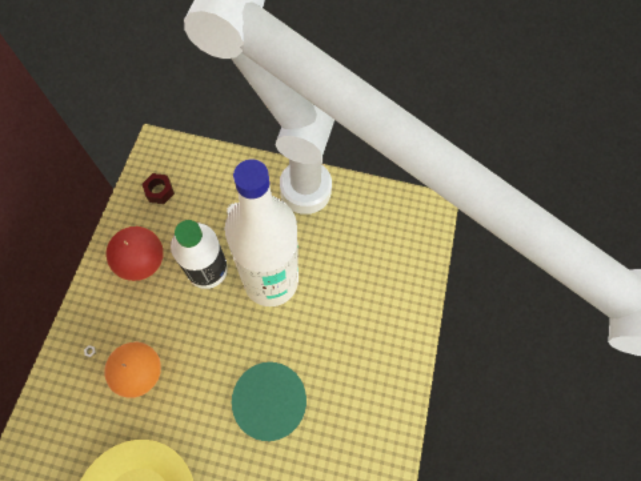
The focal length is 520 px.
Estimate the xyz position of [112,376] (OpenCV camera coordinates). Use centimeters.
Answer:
(-24.4, 15.9, 61.1)

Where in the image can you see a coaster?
[268, 401]

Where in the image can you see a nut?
(155, 181)

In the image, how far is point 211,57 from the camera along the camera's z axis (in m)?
1.864

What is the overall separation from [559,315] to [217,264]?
123.2cm

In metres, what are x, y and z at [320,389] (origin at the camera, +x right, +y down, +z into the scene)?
(0.000, 0.188, 0.668)

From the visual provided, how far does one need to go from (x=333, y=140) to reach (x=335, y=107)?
131.1 cm

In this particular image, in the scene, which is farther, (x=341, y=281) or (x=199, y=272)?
(x=341, y=281)

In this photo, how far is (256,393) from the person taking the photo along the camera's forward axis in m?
0.660

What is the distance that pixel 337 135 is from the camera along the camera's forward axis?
5.768 ft

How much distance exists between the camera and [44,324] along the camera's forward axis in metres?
0.993

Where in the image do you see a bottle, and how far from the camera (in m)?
(199, 253), 0.614 m

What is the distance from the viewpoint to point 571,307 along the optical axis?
156.3 centimetres

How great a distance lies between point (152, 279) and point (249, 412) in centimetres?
22.3

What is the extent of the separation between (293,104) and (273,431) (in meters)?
0.390

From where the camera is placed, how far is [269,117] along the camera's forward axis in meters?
1.776

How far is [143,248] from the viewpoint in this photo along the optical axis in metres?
0.663

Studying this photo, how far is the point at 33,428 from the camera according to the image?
64.0cm
